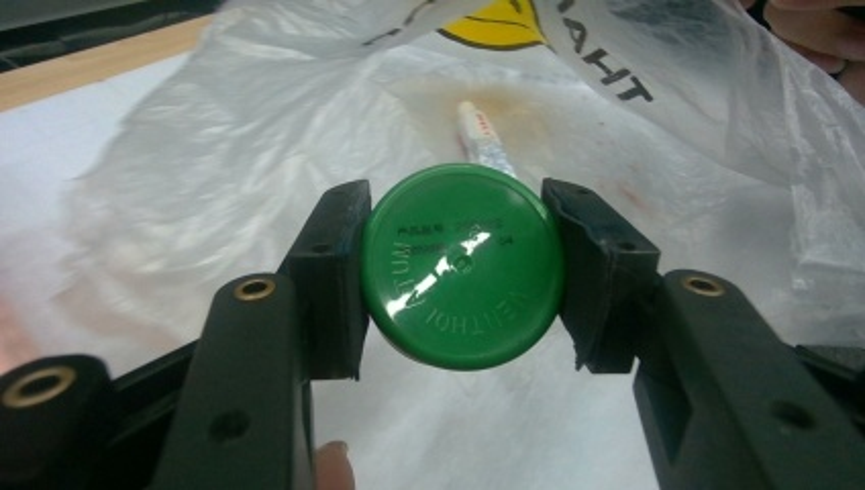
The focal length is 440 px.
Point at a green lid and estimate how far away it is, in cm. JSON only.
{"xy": [460, 268], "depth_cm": 9.4}
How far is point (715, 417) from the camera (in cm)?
5.4
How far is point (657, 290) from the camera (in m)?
0.077
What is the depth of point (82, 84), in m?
0.345
